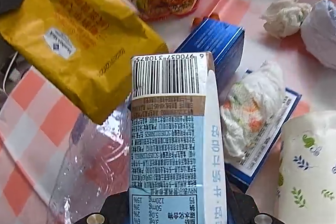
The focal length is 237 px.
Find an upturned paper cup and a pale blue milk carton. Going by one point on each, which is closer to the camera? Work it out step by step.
Upturned paper cup: pixel (319, 170), depth ≈ 12.8 cm
Pale blue milk carton: pixel (177, 186), depth ≈ 8.1 cm
Comparison: 8.1 < 12.8
Answer: pale blue milk carton
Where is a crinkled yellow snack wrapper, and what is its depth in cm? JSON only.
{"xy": [74, 36], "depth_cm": 13.8}
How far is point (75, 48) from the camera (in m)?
0.139
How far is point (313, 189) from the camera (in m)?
0.126
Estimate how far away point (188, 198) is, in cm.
8.0
